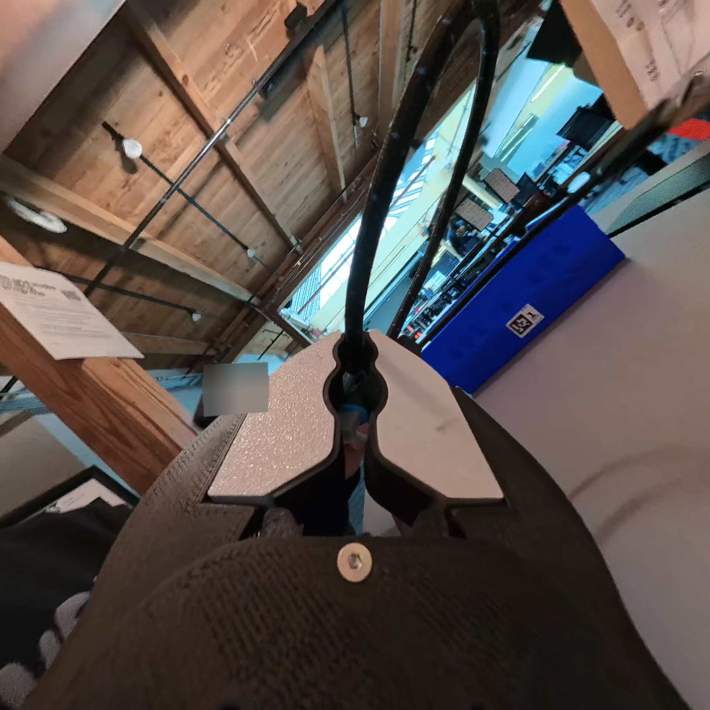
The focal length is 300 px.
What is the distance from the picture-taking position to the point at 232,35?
239.8 cm

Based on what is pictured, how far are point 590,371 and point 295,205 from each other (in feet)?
17.339

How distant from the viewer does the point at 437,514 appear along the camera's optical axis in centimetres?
6.1

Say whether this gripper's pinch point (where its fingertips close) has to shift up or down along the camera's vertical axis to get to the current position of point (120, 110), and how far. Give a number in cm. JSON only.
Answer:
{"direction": "up", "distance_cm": 176.9}

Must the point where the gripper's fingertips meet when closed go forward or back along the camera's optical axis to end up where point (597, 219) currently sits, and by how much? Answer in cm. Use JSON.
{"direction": "forward", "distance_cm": 46.6}

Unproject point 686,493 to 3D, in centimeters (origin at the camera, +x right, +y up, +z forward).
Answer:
(15.6, -6.5, 14.0)

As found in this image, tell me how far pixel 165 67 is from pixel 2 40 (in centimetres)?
133.0

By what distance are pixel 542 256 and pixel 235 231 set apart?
4446 mm

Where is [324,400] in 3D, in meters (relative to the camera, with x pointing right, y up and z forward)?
(-0.009, -0.014, 0.089)

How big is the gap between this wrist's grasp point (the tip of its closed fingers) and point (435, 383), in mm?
57

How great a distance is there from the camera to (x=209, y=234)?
3.756 meters

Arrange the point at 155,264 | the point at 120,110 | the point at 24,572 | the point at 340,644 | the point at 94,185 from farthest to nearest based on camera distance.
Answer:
the point at 155,264 → the point at 94,185 → the point at 120,110 → the point at 24,572 → the point at 340,644

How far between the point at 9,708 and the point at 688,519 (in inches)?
17.09

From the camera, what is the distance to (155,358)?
4.518m

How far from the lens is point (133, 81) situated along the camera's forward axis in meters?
2.110

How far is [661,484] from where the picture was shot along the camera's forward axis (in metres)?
0.151

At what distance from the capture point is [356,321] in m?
0.113

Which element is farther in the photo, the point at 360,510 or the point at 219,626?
the point at 360,510

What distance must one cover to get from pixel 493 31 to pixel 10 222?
327.5 centimetres

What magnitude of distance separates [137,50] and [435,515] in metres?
3.210

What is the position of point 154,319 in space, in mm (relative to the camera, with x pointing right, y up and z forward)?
(-2719, 483, 4029)

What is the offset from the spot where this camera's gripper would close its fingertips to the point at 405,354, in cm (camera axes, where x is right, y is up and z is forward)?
(1.9, -0.8, -3.4)

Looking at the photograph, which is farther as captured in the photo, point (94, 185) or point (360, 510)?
point (94, 185)

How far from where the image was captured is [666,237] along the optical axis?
1.071ft

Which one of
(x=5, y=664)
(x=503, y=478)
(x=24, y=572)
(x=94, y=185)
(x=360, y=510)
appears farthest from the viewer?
(x=94, y=185)

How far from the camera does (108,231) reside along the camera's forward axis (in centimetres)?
241.8
